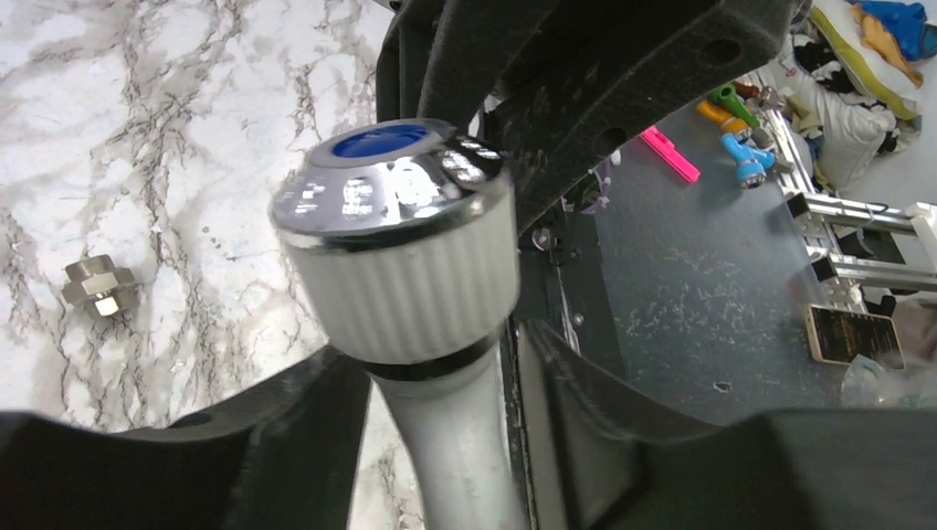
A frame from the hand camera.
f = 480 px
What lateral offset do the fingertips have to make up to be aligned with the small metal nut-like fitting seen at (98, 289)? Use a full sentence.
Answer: The left-right offset of the small metal nut-like fitting seen at (98, 289) with respect to the end effector is 25.8 centimeters left.
